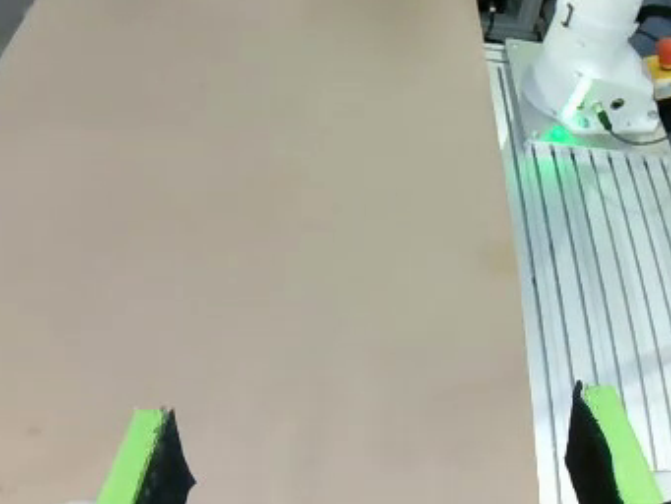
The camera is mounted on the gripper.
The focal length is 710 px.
depth from camera for the point at column 591, row 142
A. 100.7 cm
B. 57.5 cm
Answer:
A. 100.7 cm
Range to the point at column 658, row 447?
A. 44.6 cm
B. 73.1 cm
Answer:
B. 73.1 cm
How far from the camera would you say the point at column 93, row 144 is?
A. 50.7 cm
B. 72.1 cm
Answer:
B. 72.1 cm
